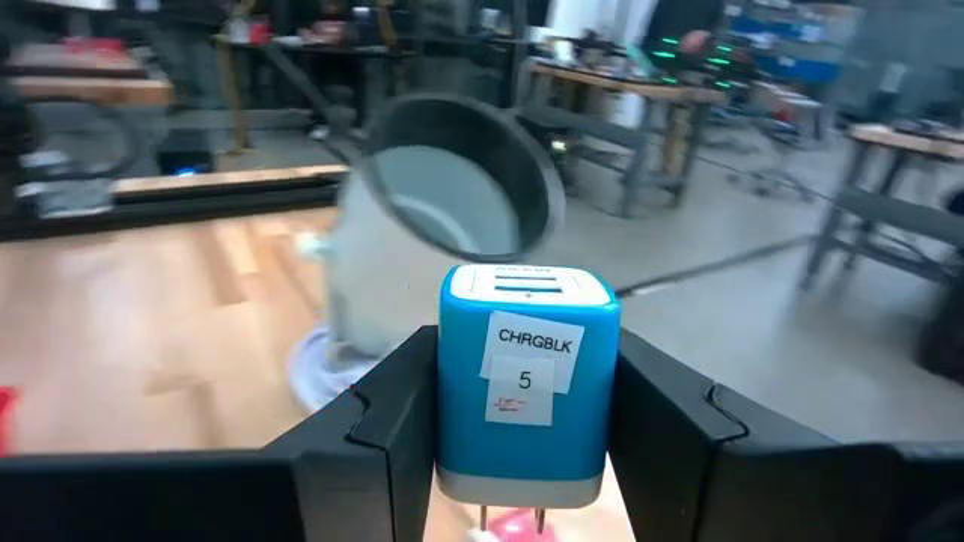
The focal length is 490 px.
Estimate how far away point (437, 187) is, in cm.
30.2
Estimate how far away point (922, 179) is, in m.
2.604
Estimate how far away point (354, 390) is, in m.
0.074
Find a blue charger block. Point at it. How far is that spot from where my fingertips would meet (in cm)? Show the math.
Where the fingertips would meet: at (527, 350), depth ≈ 10.9 cm
Blue charger block: at (527, 316), depth ≈ 8.3 cm
Forward = object depth − fingertip depth = 8.3 − 10.9 = -2.6 cm
Right of the fingertips ≈ -0.2 cm
Down from the fingertips ≈ -1.0 cm
Straight-line distance = √(forward² + right² + down²) = √((-2.6)² + (-0.2)² + (-1.0)²) = 2.8 cm
